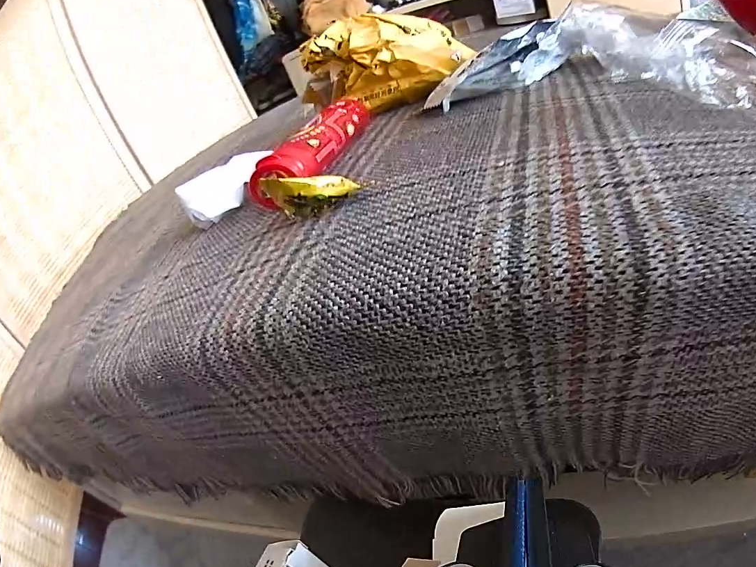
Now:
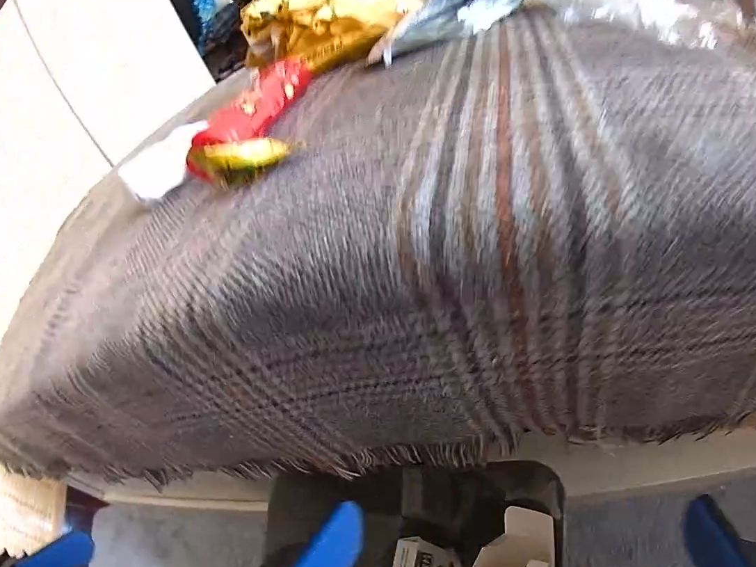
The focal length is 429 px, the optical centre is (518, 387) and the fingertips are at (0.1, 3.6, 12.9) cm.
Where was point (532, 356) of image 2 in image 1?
[586, 394]
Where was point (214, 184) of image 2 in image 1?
[278, 211]
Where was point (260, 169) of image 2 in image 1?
[330, 202]
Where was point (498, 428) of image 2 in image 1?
[542, 463]
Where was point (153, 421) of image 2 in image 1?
[195, 435]
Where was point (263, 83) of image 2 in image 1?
[327, 119]
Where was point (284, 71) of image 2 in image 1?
[345, 109]
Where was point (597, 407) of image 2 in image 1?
[639, 445]
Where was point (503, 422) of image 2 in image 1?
[547, 457]
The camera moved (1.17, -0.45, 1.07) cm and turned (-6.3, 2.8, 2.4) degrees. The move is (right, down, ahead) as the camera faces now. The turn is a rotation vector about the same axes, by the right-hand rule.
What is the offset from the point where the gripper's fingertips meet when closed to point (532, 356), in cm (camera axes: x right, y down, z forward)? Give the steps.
Same point in image 1: (586, 394)
Lens distortion: small
With the camera's turn undone = (586, 394) rotated by (6.3, -2.8, -2.4) degrees = (564, 344)
Parallax in x = 564 - 532 = 32 px
Pixels from centre = 564 - 518 = 46 px
Depth = (focal length · move right - pixels from centre · move ahead) / parallax = (429 · 1.17 - 46 · 1.07) / 32 = (501.93 - 49.22) / 32 = 452.71 / 32 = 14.1 cm
Right of the camera = (x - centre x) · depth / focal length = (532 - 518) · 14.1 / 429 = 0.5 cm
Down from the camera = (y - centre y) · depth / focal length = (356 - 387) · 14.1 / 429 = -1.0 cm
Offset = (right, down, depth) - fingertips = (0.5, -1.0, 14.1) - (0.1, 3.6, 12.9) = (0.4, -4.6, 1.2) cm
Would closing now pinch that exact spot? no
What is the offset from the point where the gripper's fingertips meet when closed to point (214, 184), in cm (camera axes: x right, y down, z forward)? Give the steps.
Same point in image 1: (278, 211)
Lens distortion: too large to triangulate
Estimated depth ≈ 15.1 cm
Right of the camera ≈ -14.7 cm
Down from the camera ≈ -9.8 cm
Offset = (right, down, depth) - fingertips = (-14.7, -9.8, 15.1) - (0.1, 3.6, 12.9) = (-14.8, -13.4, 2.2) cm
Would closing now pinch that exact spot? no
